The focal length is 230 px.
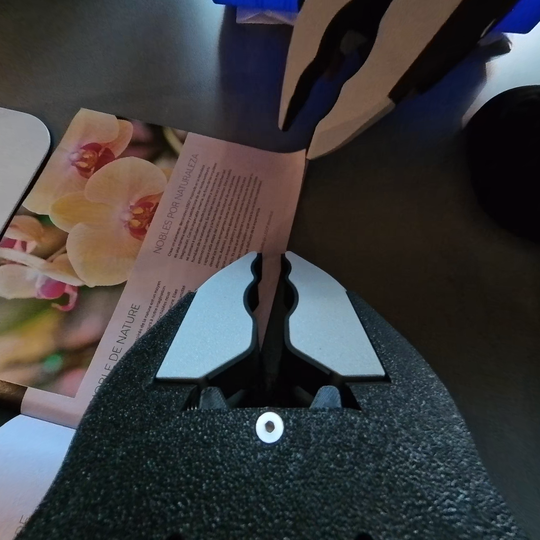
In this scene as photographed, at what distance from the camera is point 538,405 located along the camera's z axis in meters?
0.13

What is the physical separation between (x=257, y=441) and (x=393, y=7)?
16.9 cm

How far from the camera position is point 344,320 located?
0.08m

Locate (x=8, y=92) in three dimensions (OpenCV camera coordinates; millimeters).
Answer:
(-200, -136, 173)

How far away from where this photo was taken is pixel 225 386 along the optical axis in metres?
0.07

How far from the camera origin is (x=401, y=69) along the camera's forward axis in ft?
0.34

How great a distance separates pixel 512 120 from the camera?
0.511 ft

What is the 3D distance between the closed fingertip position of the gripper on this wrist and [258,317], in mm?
39

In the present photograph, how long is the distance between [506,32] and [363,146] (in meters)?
0.16

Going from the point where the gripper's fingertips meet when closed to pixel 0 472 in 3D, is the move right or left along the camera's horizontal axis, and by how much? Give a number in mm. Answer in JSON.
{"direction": "left", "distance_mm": 125}

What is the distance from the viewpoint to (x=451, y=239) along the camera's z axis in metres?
0.15

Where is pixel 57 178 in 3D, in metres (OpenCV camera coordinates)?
(-0.146, -0.063, 0.156)

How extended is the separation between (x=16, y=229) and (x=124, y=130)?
0.319ft

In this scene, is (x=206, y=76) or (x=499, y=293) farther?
(x=206, y=76)

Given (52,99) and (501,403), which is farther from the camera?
(52,99)

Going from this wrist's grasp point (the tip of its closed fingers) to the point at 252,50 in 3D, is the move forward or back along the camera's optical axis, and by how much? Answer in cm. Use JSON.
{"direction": "forward", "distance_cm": 4.8}

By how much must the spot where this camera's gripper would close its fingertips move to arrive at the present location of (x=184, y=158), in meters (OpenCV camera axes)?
(-0.062, -0.071, 0.019)

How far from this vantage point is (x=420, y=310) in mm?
139

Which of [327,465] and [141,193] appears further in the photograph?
[141,193]

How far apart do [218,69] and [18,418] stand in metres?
0.27

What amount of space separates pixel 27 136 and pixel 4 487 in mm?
210

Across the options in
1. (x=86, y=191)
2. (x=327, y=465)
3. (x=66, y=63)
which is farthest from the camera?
(x=66, y=63)

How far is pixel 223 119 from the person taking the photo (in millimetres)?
173

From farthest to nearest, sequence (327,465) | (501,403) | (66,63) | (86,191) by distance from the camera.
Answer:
(66,63)
(86,191)
(501,403)
(327,465)

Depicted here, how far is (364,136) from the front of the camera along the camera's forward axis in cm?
17.2

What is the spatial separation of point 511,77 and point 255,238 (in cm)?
25.9

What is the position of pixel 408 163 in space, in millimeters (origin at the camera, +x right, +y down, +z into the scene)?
(102, -78, 167)
